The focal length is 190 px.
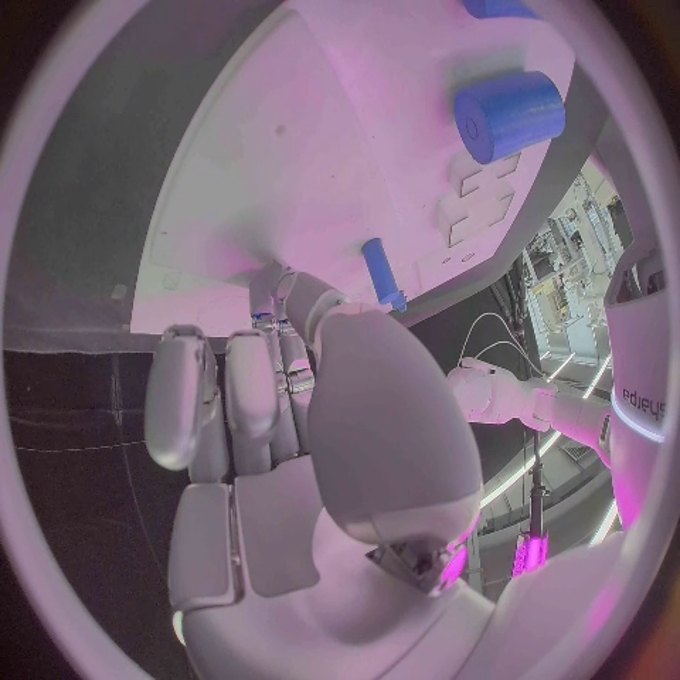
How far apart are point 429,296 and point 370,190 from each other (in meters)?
0.357

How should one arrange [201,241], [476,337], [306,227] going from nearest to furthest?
1. [201,241]
2. [306,227]
3. [476,337]

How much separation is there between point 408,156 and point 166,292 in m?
0.189

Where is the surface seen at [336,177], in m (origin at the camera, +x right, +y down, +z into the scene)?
(0.002, -0.072, 0.092)

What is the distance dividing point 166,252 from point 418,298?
409 millimetres

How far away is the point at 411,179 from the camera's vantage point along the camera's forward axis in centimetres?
10.4

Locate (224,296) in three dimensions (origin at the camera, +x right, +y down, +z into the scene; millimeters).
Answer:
(-99, -31, 157)

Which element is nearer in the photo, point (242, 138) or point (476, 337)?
point (242, 138)

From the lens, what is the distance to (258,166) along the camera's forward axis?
71 millimetres

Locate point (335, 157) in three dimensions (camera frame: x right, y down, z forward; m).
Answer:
(0.001, -0.074, 0.081)

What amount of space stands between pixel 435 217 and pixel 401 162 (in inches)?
3.04

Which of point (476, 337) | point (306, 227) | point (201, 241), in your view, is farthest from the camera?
point (476, 337)

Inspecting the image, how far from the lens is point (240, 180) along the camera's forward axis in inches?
2.89

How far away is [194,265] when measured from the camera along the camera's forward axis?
108mm

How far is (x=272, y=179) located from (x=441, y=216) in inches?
5.48

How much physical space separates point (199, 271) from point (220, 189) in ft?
0.204

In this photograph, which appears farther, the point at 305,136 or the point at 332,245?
the point at 332,245

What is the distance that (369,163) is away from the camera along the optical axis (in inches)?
3.50

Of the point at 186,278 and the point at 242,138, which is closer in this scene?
the point at 242,138

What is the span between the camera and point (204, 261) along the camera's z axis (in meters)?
0.109

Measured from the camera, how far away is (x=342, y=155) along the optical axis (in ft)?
0.266

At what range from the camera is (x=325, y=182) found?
0.304 ft

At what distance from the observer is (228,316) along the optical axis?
7.55 inches
